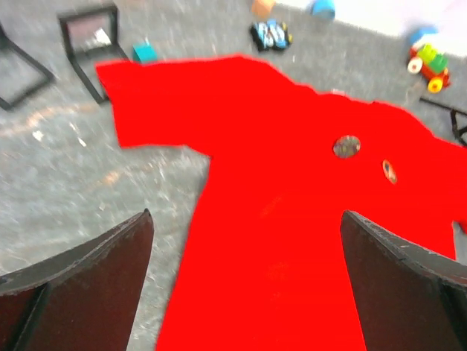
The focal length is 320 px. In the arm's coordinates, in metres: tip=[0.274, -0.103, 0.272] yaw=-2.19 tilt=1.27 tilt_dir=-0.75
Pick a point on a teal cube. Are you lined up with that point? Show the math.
Teal cube: pixel (144, 54)
Spot straight below the gripper: (164, 271)
Gap right in the image: about -0.056 m
Gap up in the image: about 0.287 m
Image right, in the arm's axes = (cos(yaw), sin(yaw)) = (cos(-2.19), sin(-2.19)) = (-0.580, -0.814)
Image up, in the arm's axes = (-sin(yaw), cos(yaw)) = (0.814, -0.580)
Move = gap right * image right + gap up * image up = -0.056 * (-0.580, -0.814) + 0.287 * (0.814, -0.580) = (0.266, -0.121) m
New position = tip + move = (0.274, -0.103) + (0.266, -0.121) = (0.540, -0.224) m
Length of the move = sqrt(0.266^2 + (-0.121)^2) = 0.292 m
Lined up (within 0.02 m)? 0.292 >= 0.02, so no
